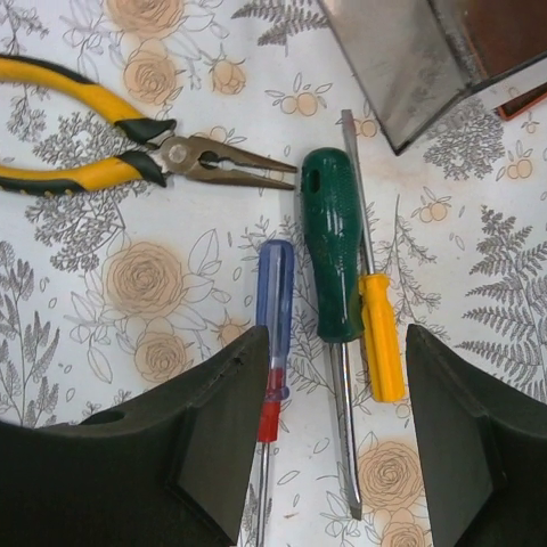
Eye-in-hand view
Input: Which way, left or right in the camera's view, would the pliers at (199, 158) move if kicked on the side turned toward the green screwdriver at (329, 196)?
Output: left
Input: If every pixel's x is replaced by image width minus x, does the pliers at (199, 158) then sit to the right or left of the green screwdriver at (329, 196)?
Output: right
